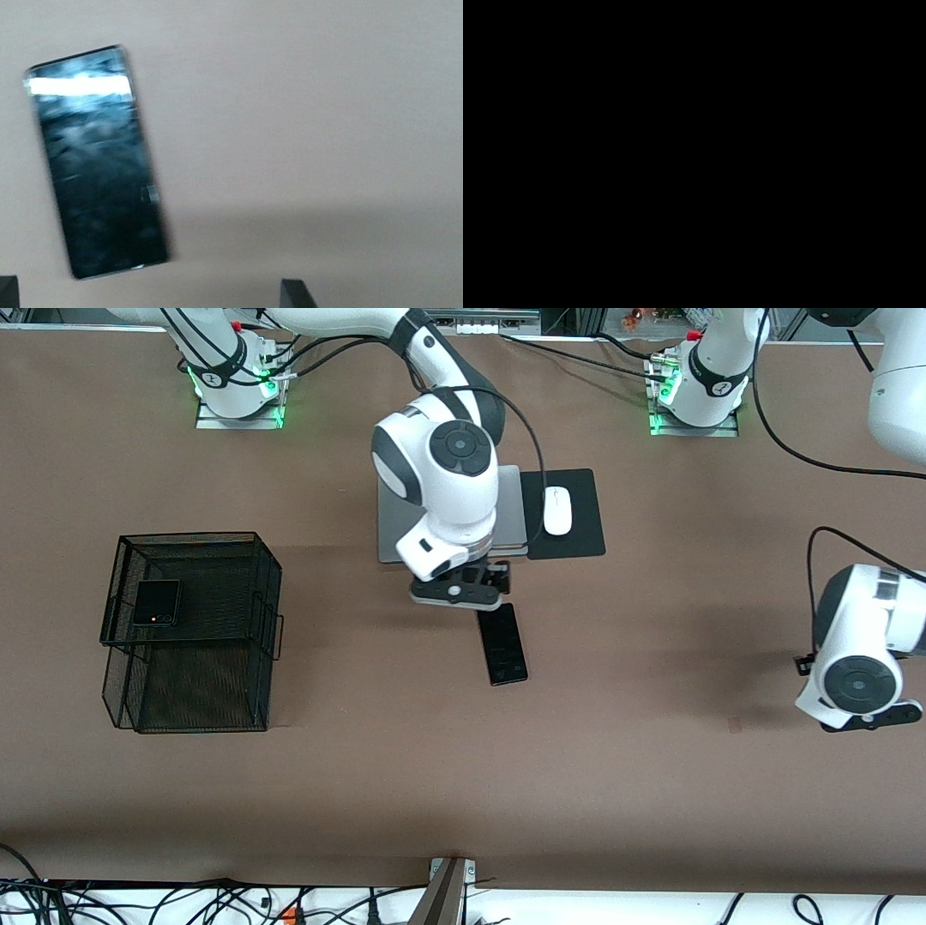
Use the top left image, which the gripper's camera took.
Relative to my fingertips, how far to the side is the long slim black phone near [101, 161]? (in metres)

0.046 m left

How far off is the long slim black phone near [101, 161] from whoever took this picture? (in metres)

0.321 m

